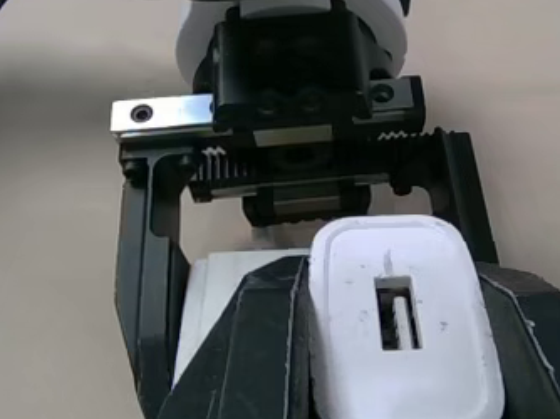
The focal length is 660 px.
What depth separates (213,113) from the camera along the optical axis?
152 mm

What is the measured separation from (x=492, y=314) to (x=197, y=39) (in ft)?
0.39

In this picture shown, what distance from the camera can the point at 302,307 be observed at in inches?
3.14

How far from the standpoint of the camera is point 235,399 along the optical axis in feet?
0.21

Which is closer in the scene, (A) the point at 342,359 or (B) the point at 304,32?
(A) the point at 342,359

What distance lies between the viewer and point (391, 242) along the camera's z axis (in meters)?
0.09

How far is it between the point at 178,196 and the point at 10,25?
0.765ft

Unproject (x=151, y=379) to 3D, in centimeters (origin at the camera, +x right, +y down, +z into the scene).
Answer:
(-2.6, 3.4, 13.5)

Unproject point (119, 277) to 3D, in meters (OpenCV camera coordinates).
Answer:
(-0.035, 0.015, 0.150)

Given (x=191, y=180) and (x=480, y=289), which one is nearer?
(x=480, y=289)

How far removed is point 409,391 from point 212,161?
112 mm

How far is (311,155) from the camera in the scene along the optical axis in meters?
0.17

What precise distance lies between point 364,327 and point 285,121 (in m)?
0.08

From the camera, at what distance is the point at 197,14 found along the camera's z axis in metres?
0.17

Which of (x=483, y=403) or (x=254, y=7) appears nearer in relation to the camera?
(x=483, y=403)

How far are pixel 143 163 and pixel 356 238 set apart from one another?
0.282 ft

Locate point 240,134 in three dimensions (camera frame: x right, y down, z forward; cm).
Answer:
(-0.9, -1.8, 15.9)

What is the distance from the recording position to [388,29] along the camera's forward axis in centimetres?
18.0

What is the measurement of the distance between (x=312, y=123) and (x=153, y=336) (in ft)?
0.19

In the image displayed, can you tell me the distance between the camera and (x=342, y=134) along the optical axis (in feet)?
0.52

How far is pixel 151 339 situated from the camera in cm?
13.9
